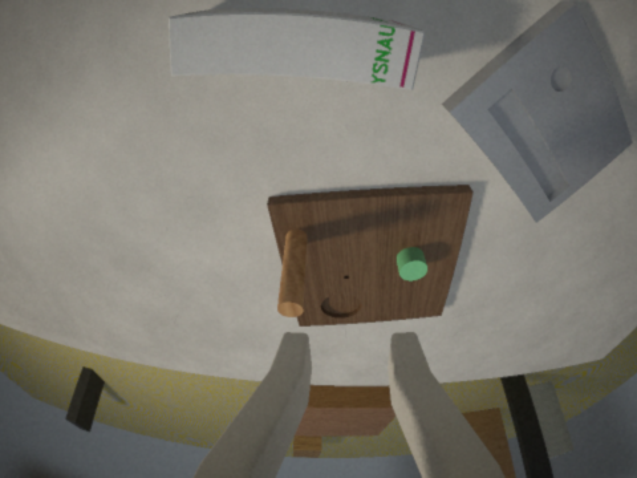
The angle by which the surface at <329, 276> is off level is 0°.
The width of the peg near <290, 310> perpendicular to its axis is 13 millimetres.
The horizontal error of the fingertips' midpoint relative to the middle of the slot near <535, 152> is 114 millimetres.
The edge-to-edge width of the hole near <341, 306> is 31 millimetres.
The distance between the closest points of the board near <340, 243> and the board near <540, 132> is 19 millimetres.
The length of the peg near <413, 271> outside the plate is 13 millimetres.
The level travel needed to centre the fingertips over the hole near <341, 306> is 102 millimetres.
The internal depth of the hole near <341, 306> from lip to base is 4 millimetres.
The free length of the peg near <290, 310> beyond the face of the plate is 55 millimetres.
